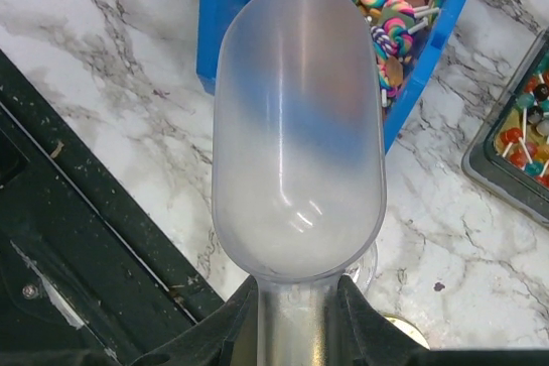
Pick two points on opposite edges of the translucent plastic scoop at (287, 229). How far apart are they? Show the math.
True size ~ 5.2 cm
Edges: (217, 229), (378, 229)
Apparent size = 378 - 217 = 161 px
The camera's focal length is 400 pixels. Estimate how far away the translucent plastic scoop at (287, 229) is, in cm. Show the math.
Distance = focal length * true size / apparent size = 400 * 5.2 / 161 = 12.9 cm
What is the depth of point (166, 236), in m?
0.33
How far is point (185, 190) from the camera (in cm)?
33.2
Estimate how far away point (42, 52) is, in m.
0.34
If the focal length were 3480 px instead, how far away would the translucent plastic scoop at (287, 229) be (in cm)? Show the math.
Distance = focal length * true size / apparent size = 3480 * 5.2 / 161 = 112.4 cm
